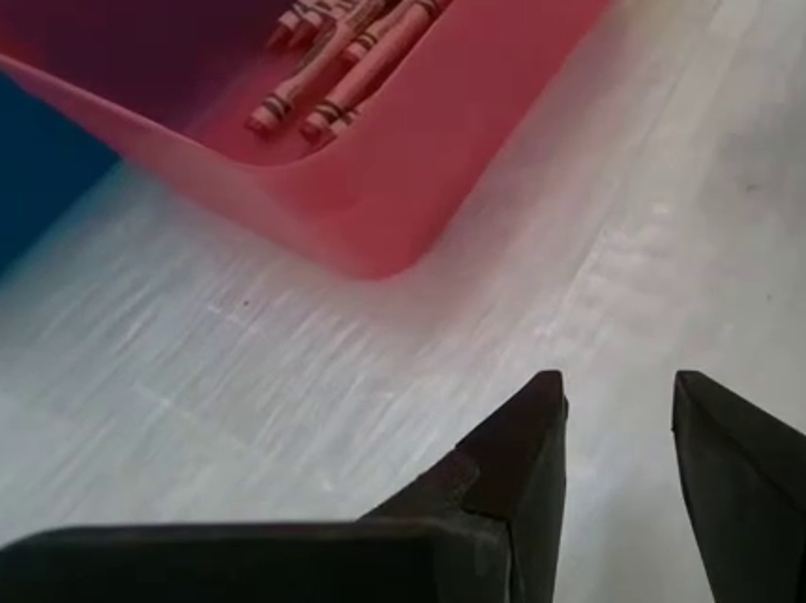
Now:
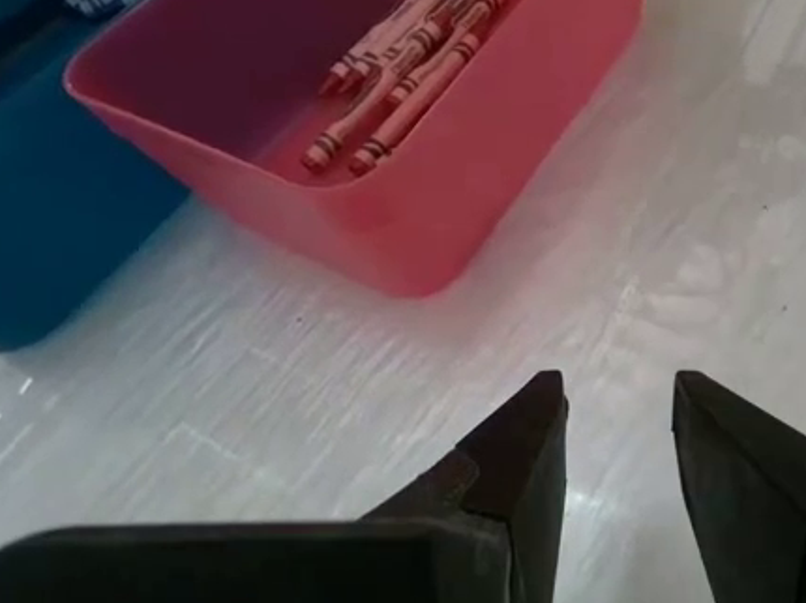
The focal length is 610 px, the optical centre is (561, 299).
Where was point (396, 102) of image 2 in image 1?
[353, 59]
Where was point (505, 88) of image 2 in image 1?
[475, 53]
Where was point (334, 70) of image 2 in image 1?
[283, 20]
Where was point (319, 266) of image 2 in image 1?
[269, 243]
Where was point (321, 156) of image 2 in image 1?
[269, 118]
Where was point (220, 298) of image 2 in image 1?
[157, 277]
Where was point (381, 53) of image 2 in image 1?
[335, 3]
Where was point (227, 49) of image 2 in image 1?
out of view
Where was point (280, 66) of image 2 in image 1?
[220, 14]
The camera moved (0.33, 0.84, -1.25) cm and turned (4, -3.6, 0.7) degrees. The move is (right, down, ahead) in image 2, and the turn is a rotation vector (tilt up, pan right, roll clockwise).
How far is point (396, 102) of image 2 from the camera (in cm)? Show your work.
In image 1: (353, 59)
Lens distortion: small
Corrected for the turn = (353, 59) rotated by (-4, 3.6, -0.7) degrees = (397, 113)
Disparity in y = 113 - 102 = 11 px
Pixels from centre = 113 - 299 = -186 px
Depth = (focal length · move down - pixels from centre · move ahead) / disparity = (610 · 0.84 - (-186) · (-1.25)) / 11 = (512.4 - 232.5) / 11 = 279.9 / 11 = 25.4 cm
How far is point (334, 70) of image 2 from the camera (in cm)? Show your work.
In image 1: (283, 20)
Lens distortion: small
Corrected for the turn = (283, 20) rotated by (-4, 3.6, -0.7) degrees = (332, 79)
Disparity in y = 79 - 70 = 9 px, too small to triangulate
Depth ≈ 25.9 cm
